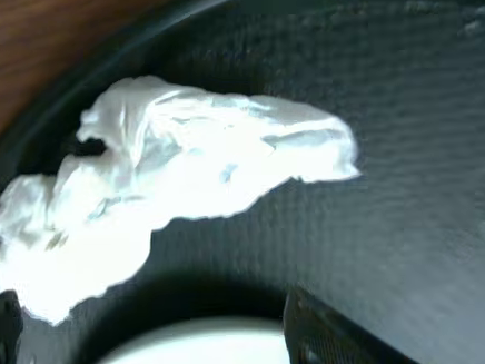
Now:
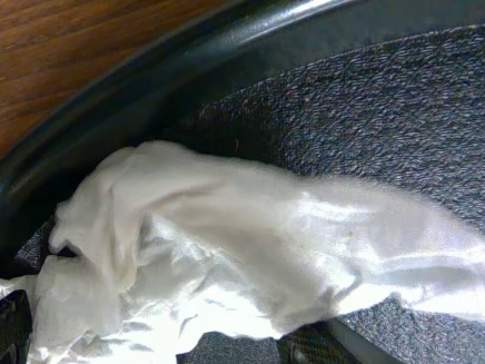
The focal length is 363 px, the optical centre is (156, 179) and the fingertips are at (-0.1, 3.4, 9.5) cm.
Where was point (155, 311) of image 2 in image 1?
[147, 182]
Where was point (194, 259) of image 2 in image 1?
[177, 145]
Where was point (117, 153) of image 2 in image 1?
[122, 80]
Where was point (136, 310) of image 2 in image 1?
[136, 185]
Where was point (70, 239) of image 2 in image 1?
[92, 137]
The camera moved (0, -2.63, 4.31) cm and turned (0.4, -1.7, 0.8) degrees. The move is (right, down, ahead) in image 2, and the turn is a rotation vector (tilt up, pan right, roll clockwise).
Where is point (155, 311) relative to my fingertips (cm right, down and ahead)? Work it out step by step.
Match in image 1: (147, 182)
Lens distortion: small
With the camera's turn undone = (147, 182) rotated by (-0.4, 1.7, -0.8) degrees = (158, 185)
Disparity in y = 185 - 311 = -126 px
Pixels from centre = 185 - 179 = 6 px
Depth = (focal length * move down - pixels from centre * move ahead) / disparity = (363 * (-2.63) - 6 * 4.31) / (-126) = (-954.69 - 25.86) / (-126) = -980.55 / (-126) = 7.8 cm
Right of the camera = (x - centre x) * depth / focal length = (155 - 156) * 7.8 / 363 = 0.0 cm
Down from the camera = (y - centre y) * depth / focal length = (311 - 179) * 7.8 / 363 = 2.8 cm
From the fingertips = (right, down, depth) - fingertips = (0.0, 2.8, 7.8) - (-0.1, 3.4, 9.5) = (0.1, -0.6, -1.7) cm
Between the fingers? maybe
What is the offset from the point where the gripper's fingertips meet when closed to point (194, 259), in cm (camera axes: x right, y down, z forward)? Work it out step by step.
Match in image 1: (177, 145)
Lens distortion: small
With the camera's turn undone = (177, 145) rotated by (-0.4, 1.7, -0.8) degrees = (187, 147)
Disparity in y = 147 - 259 = -112 px
Pixels from centre = 147 - 179 = -32 px
Depth = (focal length * move down - pixels from centre * move ahead) / disparity = (363 * (-2.63) - (-32) * 4.31) / (-112) = (-954.69 - (-137.92)) / (-112) = -816.77 / (-112) = 7.3 cm
Right of the camera = (x - centre x) * depth / focal length = (194 - 156) * 7.3 / 363 = 0.8 cm
Down from the camera = (y - centre y) * depth / focal length = (259 - 179) * 7.3 / 363 = 1.6 cm
From the fingertips = (right, down, depth) - fingertips = (0.8, 1.6, 7.3) - (-0.1, 3.4, 9.5) = (0.9, -1.8, -2.2) cm
Between the fingers? no
